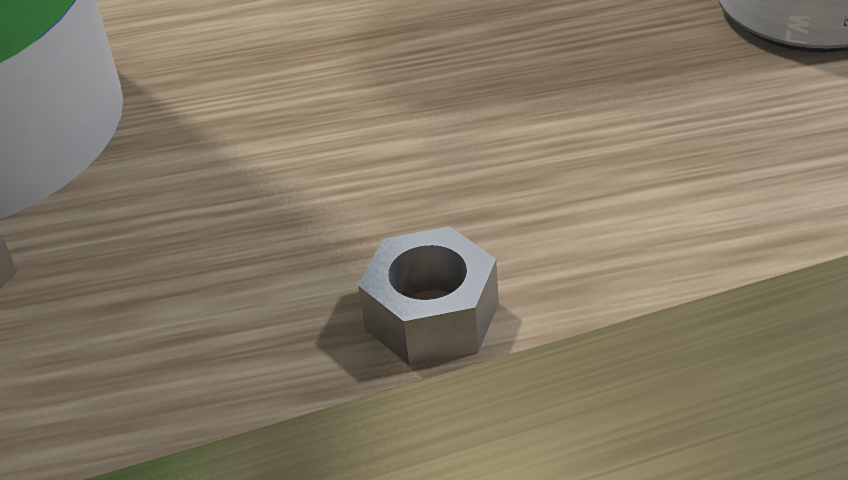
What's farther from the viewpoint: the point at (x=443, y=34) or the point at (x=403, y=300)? the point at (x=443, y=34)
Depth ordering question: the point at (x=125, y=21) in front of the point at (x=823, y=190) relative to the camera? no
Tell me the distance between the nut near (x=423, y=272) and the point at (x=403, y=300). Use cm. approximately 1.8 cm
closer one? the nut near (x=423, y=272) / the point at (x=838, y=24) the nut near (x=423, y=272)
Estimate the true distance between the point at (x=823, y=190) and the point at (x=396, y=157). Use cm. approximately 10.2 cm
